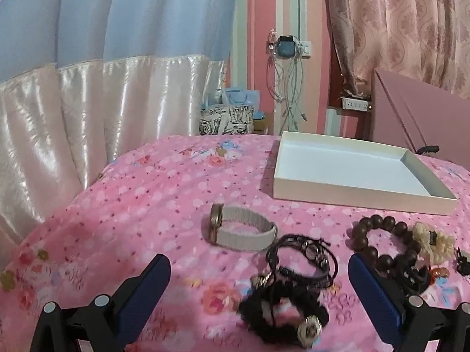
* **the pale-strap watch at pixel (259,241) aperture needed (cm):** 7.1
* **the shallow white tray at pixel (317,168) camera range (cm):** 39.4
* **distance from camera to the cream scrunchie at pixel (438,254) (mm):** 175
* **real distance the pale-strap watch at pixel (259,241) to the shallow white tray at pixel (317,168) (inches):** 9.0
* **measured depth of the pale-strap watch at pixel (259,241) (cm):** 21.8
